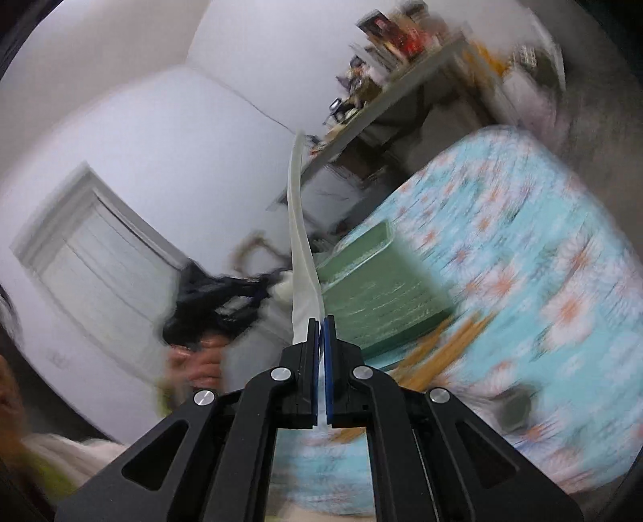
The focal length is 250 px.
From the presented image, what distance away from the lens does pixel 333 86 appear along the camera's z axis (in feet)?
5.692

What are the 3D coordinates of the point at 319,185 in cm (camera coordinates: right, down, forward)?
(0.6, -72.1, 215.9)

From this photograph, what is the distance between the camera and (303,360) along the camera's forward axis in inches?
3.59

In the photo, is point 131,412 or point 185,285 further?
point 131,412

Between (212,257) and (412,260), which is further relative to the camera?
(212,257)

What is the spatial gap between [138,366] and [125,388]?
0.190m

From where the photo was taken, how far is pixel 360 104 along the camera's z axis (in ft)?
3.527

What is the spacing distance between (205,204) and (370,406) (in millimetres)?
1791

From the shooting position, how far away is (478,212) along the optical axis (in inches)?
12.80

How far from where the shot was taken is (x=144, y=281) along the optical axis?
55.48 inches

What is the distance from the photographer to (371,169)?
1.667 m

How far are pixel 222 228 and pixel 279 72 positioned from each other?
1.571m

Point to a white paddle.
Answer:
(299, 241)

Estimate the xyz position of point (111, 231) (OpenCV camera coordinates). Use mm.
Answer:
(-1531, -252, 1339)

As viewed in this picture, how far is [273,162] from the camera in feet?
6.703

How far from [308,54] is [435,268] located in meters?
2.188

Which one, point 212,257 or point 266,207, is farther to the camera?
point 266,207

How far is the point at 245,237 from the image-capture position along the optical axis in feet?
5.504
